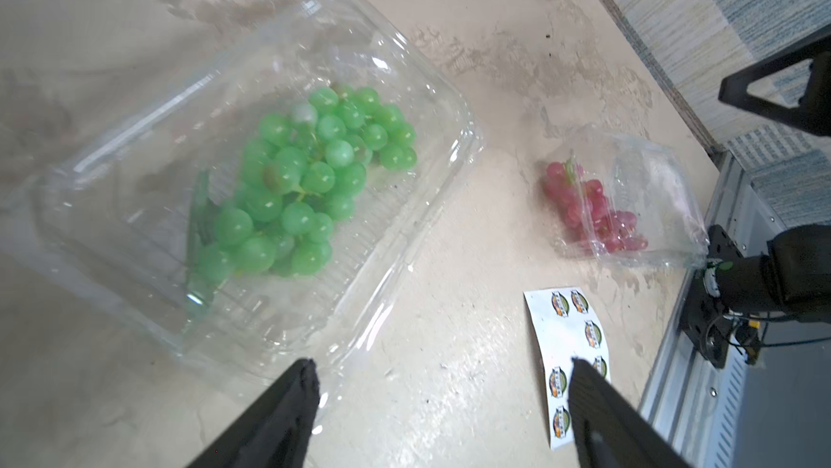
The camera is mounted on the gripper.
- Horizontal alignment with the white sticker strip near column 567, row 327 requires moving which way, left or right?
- That's right.
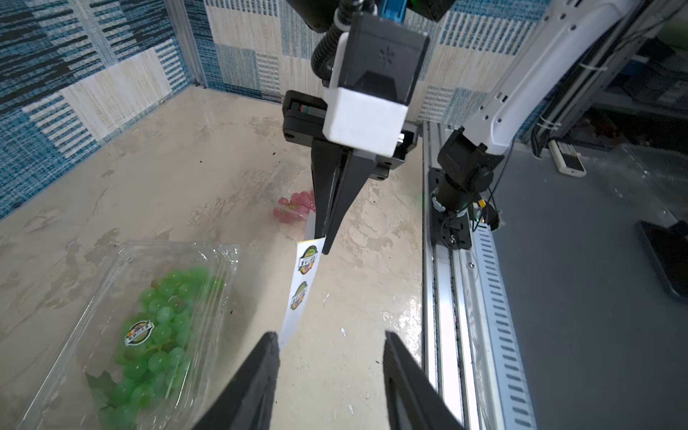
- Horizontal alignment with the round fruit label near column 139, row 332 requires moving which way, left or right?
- That's left.
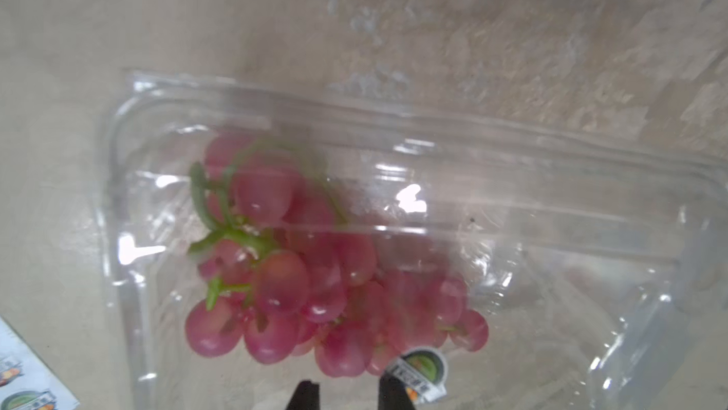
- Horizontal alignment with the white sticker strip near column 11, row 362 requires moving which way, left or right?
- That's left.
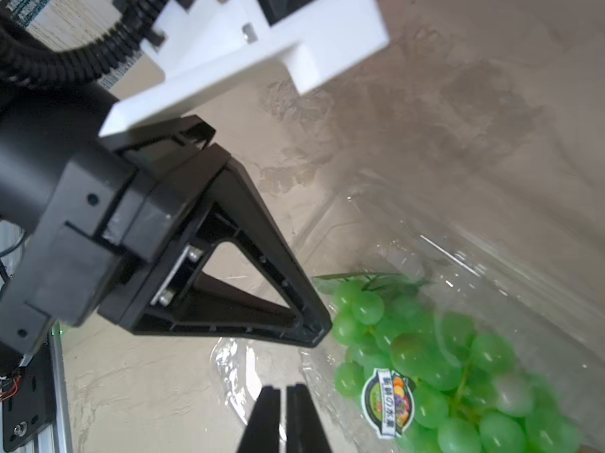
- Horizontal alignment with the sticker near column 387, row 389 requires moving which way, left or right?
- That's right.
